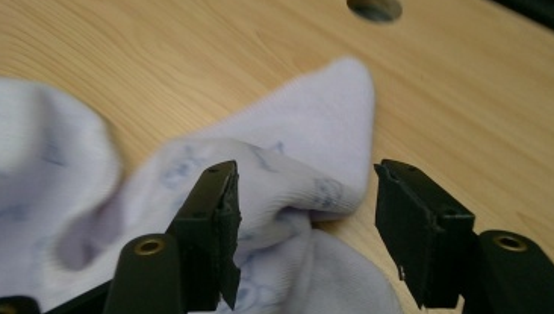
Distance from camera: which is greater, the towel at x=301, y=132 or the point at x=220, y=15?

The point at x=220, y=15

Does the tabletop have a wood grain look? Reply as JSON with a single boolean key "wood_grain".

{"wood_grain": true}

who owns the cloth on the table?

Can't tell from the photo.

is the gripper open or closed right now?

The gripper is open.

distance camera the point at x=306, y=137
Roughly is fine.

About 205 mm

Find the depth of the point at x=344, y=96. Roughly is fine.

About 222 mm

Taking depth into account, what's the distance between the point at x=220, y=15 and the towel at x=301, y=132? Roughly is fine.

About 131 mm

